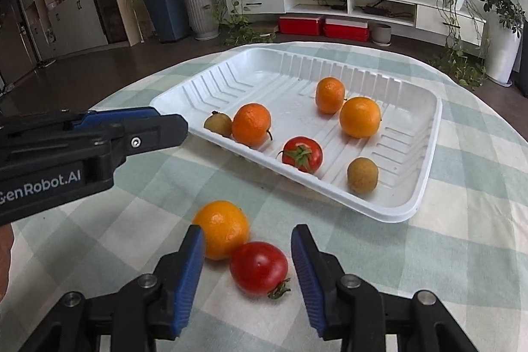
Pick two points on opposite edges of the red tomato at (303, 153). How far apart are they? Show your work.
Real size ≈ 3.1 cm
Opposite edges: (284, 144), (321, 162)
Size in the image = √((321 − 284)² + (162 − 144)²) = 41 px
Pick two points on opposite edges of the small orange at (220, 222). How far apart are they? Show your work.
Real size ≈ 3.3 cm
Opposite edges: (212, 202), (232, 252)
Size in the image = √((232 − 212)² + (252 − 202)²) = 54 px
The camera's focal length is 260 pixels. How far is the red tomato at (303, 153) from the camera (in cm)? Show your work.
Depth = focal length × real size / size in the image = 260 × 3.1 / 41 = 19.7 cm
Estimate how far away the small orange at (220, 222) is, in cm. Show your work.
Depth = focal length × real size / size in the image = 260 × 3.3 / 54 = 15.9 cm
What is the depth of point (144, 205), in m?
0.208
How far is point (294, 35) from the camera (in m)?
1.961
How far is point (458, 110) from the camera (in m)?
0.248
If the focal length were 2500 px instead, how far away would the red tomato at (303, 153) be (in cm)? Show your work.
Depth = focal length × real size / size in the image = 2500 × 3.1 / 41 = 189.0 cm
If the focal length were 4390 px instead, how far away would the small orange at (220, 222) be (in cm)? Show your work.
Depth = focal length × real size / size in the image = 4390 × 3.3 / 54 = 268.3 cm
